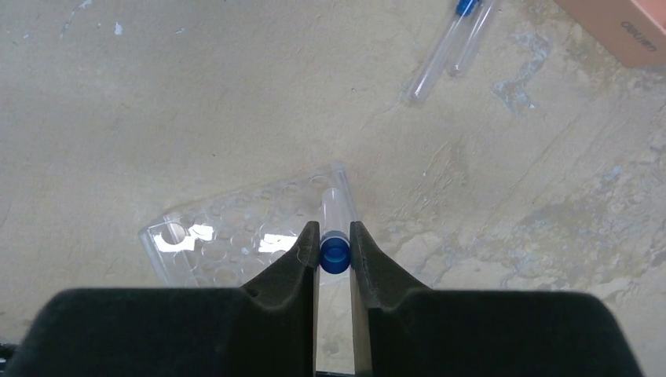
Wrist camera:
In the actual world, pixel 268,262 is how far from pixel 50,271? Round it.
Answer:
Around 15 centimeters, point to point.
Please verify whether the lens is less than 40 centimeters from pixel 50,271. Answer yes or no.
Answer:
yes
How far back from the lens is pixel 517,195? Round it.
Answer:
I'd say 27 centimeters.
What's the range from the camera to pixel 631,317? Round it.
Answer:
Its depth is about 31 centimeters.
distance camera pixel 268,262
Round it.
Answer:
Roughly 26 centimeters.
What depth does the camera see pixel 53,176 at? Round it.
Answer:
22 centimeters.
